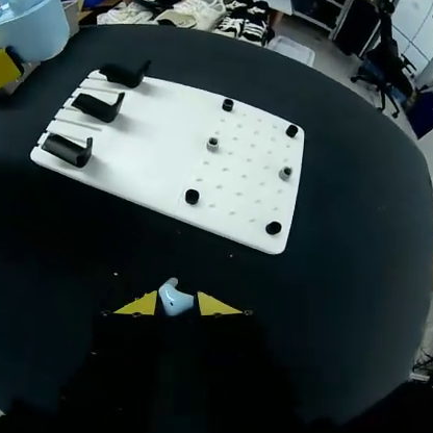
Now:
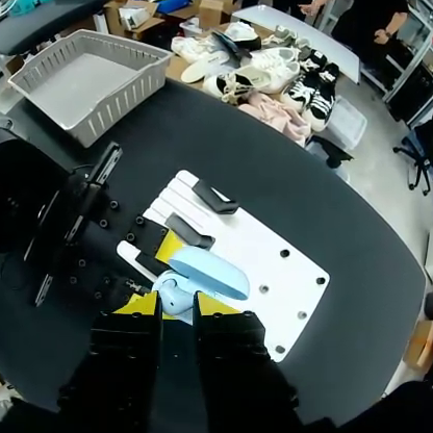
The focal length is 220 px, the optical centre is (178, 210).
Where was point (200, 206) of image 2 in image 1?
[113, 89]
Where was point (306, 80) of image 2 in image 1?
[234, 15]
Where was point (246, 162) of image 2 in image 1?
[161, 51]
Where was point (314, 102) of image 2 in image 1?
[246, 29]
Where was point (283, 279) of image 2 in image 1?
[236, 132]
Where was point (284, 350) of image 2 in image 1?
[280, 228]
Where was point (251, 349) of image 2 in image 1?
on the gripper
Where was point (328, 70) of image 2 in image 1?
[256, 6]
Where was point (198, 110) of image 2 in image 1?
[110, 34]
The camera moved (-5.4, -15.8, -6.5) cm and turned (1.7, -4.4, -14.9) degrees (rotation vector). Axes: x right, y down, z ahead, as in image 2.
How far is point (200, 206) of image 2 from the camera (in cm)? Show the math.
In image 1: (113, 89)
Lens distortion: too large to triangulate
Depth by eye ≈ 31.9 cm
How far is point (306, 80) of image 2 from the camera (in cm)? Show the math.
In image 1: (234, 15)
Lens distortion: too large to triangulate
Depth by eye ≈ 65.6 cm
